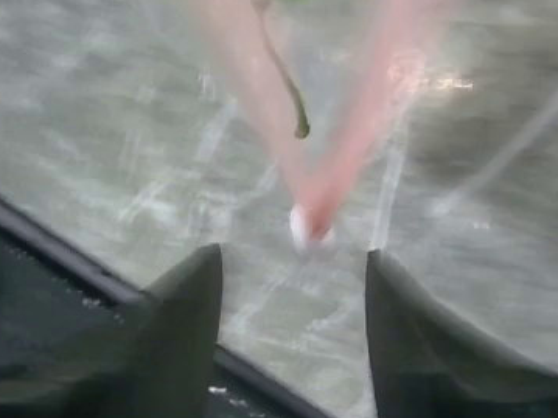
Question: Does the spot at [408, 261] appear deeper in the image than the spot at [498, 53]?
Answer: Yep.

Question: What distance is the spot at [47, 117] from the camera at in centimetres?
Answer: About 29.8 cm.

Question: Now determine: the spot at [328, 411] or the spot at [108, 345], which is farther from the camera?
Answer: The spot at [328, 411].

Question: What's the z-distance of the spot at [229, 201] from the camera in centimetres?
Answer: About 24.6 cm.

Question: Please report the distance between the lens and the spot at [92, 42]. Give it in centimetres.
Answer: About 26.2 cm.

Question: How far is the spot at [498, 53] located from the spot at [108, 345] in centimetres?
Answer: About 13.2 cm.

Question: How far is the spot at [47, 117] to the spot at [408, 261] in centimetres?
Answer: About 19.0 cm.

